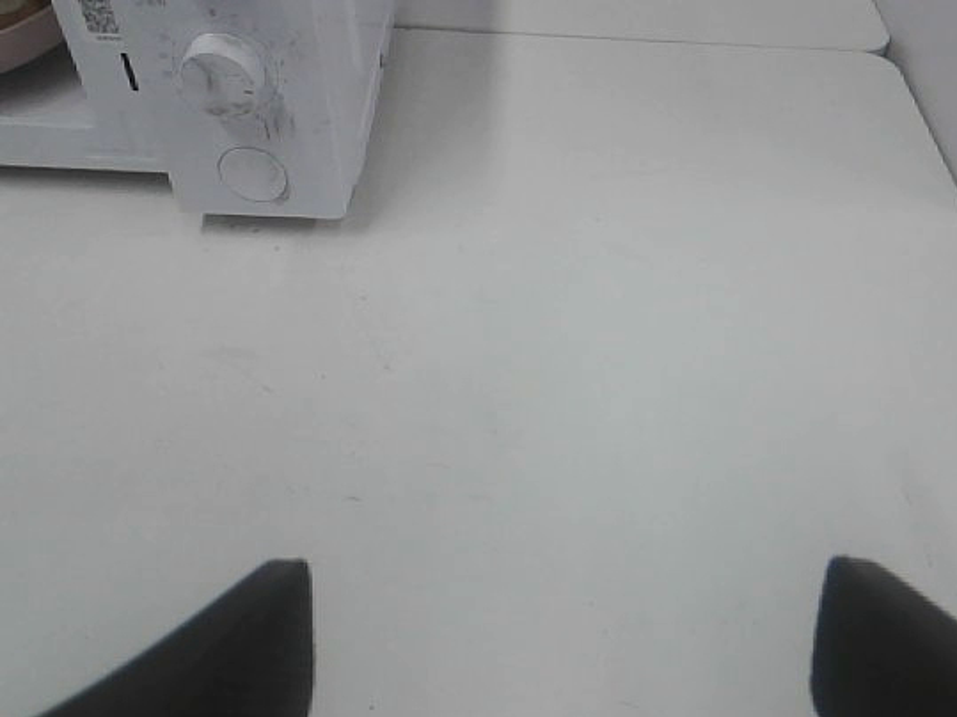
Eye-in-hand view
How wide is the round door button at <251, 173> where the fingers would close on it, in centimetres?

around 3.5 cm

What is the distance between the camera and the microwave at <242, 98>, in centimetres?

around 42.8 cm

